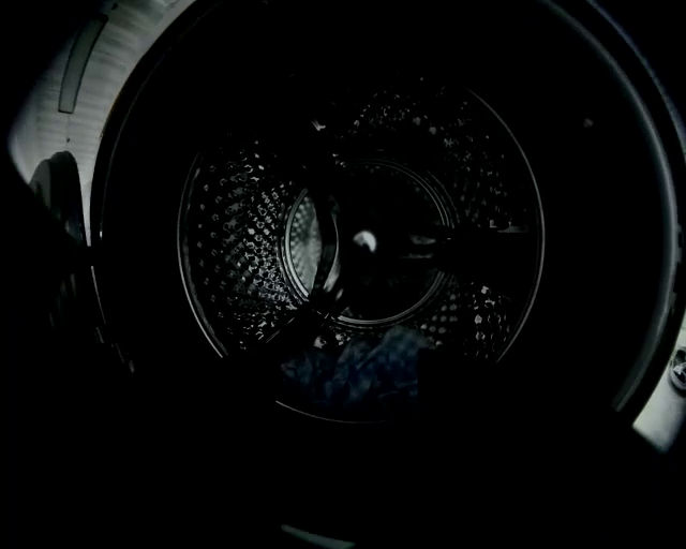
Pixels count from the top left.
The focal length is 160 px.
Prompt: Which object lies further away from the lens, the spot at pixel (x=269, y=279) or the spot at pixel (x=346, y=373)?
Response: The spot at pixel (x=269, y=279).

Prompt: The spot at pixel (x=306, y=273) closer than the spot at pixel (x=433, y=282)?
Response: No.

Prompt: Guess how far the spot at pixel (x=434, y=309) is from the lens. Use cm.
Response: ~40.5 centimetres.

Prompt: Which is further off, the spot at pixel (x=375, y=249) or the spot at pixel (x=366, y=359)?
Response: The spot at pixel (x=375, y=249).

Prompt: What's the spatial distance between the spot at pixel (x=269, y=279) and the spot at pixel (x=375, y=249), in cm?
Response: ~31.7 centimetres.

Prompt: Work out how far the spot at pixel (x=346, y=373) is from the spot at pixel (x=433, y=282). Use cm.
Response: ~36.2 centimetres.

